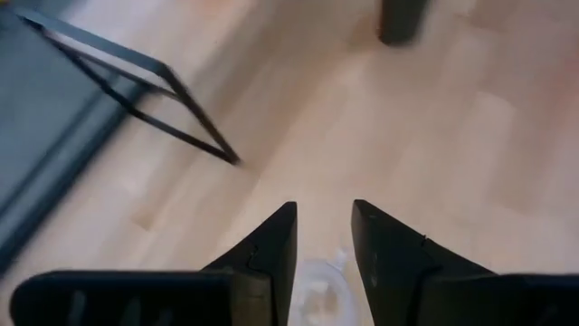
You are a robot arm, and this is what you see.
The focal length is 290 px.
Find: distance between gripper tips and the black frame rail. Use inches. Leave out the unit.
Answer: 13.0
